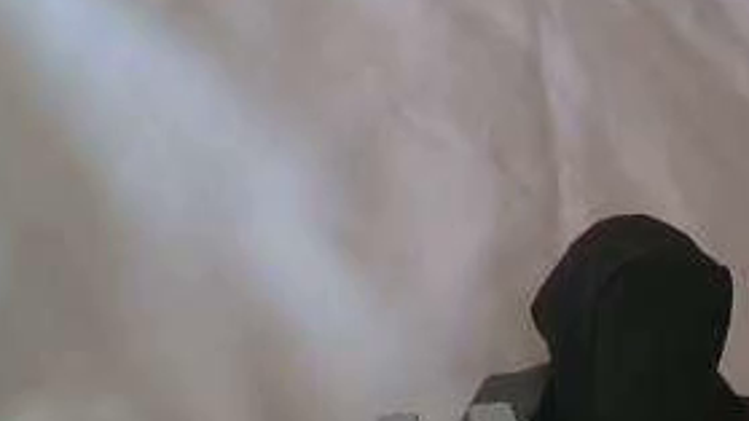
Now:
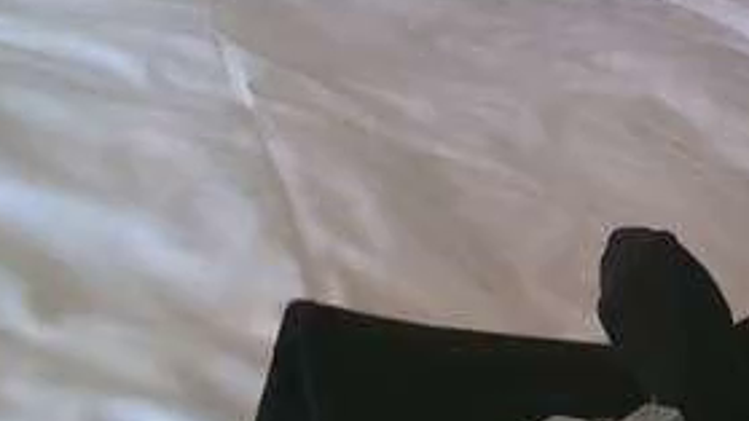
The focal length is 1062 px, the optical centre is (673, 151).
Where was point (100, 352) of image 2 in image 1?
out of view
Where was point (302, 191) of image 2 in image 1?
[578, 160]
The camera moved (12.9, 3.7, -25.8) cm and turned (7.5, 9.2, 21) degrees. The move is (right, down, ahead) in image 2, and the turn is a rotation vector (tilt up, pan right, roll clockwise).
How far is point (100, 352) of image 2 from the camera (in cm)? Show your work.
Match in image 1: out of view, so can't triangulate
Depth ≈ 37.8 cm
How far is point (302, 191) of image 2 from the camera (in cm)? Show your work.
Match in image 1: (578, 160)
Lens distortion: small
Without the rotation = (578, 160) rotated by (-7.5, -9.2, -21) degrees = (439, 366)
Shift in y = 366 - 191 = 175 px
Pixels from centre = 366 - 151 = 215 px
Depth = (focal length * move down - pixels from centre * move ahead) / shift = (1062 * 3.7 - 215 * (-25.8)) / 175 = (3929.4 - (-5547)) / 175 = 9476.4 / 175 = 54.2 cm
